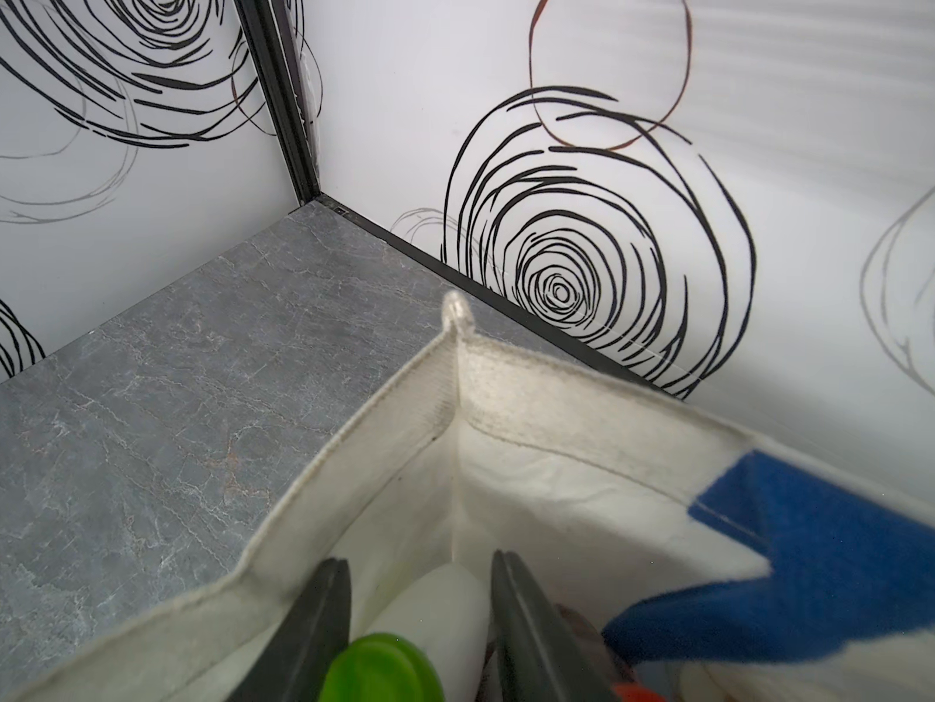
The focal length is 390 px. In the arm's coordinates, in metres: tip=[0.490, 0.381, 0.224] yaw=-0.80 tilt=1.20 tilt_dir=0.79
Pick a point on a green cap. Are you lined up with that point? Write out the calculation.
Green cap: at (385, 667)
Spot straight below the gripper: (442, 671)
Offset right in the image ≈ -0.006 m
Offset up in the image ≈ -0.018 m
Image right, in the arm's axes = (cos(yaw), sin(yaw)) = (cos(-0.80), sin(-0.80)) = (0.697, -0.717)
Image up, in the arm's axes = (-sin(yaw), cos(yaw)) = (0.717, 0.697)
Move = offset right × image right + offset up × image up = -0.006 × (0.697, -0.717) + (-0.018) × (0.717, 0.697) = (-0.017, -0.008) m
Target = tip + move = (0.490, 0.381) + (-0.017, -0.008) = (0.473, 0.373) m
Distance to move = √((-0.017)² + (-0.008)²) = 0.019 m
Lined up (within 0.02 m)? 0.019 < 0.02, so yes
